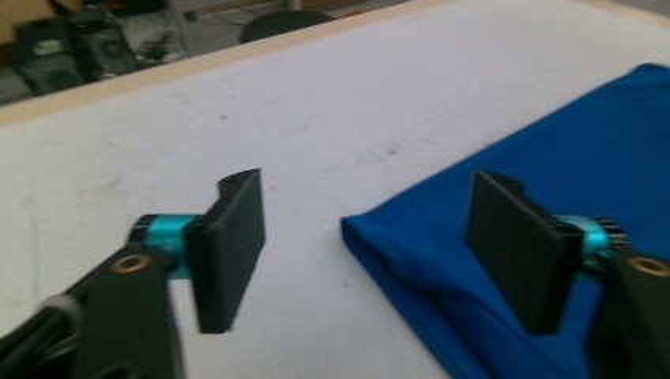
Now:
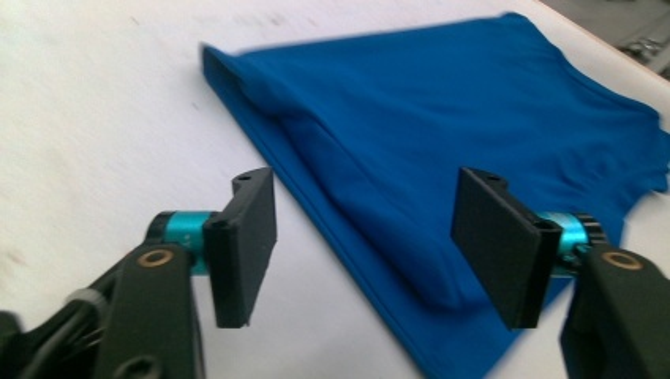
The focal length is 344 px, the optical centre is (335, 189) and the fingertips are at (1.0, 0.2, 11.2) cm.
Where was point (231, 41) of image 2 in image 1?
[360, 192]
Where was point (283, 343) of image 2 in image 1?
out of view
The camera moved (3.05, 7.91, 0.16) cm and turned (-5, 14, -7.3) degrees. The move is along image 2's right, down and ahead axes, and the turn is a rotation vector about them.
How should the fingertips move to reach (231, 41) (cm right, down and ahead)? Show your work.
Same point in image 1: (360, 192)
Lens distortion: small
Corrected for the turn = (360, 192) rotated by (5, -14, 7.3) degrees = (277, 159)
Shift in y = 159 − 41 = 118 px
Pixels from centre = 159 − 189 = -30 px
Depth = (focal length × move down − pixels from centre × move ahead) / shift = (344 × 7.91 − (-30) × 0.16) / 118 = (2721.04 − (-4.8)) / 118 = 2725.84 / 118 = 23.1 cm
Right of the camera = (x − centre x) × depth / focal length = (231 − 335) × 23.1 / 344 = -7.0 cm
Down from the camera = (y − centre y) × depth / focal length = (41 − 189) × 23.1 / 344 = -9.9 cm
From the fingertips = (right, down, depth) − fingertips = (-7.0, -9.9, 23.1) − (1.0, 0.2, 11.2) = (-8.0, -10.1, 11.9) cm
Between the fingers? no
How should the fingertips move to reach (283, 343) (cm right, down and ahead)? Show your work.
Same point in image 1: out of view, so can't triangulate
Estimated depth ≈ 12.5 cm
Right of the camera = (x − centre x) × depth / focal length = (283 − 335) × 12.5 / 344 = -1.9 cm
Down from the camera = (y − centre y) × depth / focal length = (343 − 189) × 12.5 / 344 = 5.6 cm
From the fingertips = (right, down, depth) − fingertips = (-1.9, 5.6, 12.5) − (1.0, 0.2, 11.2) = (-2.9, 5.4, 1.3) cm
Between the fingers? no
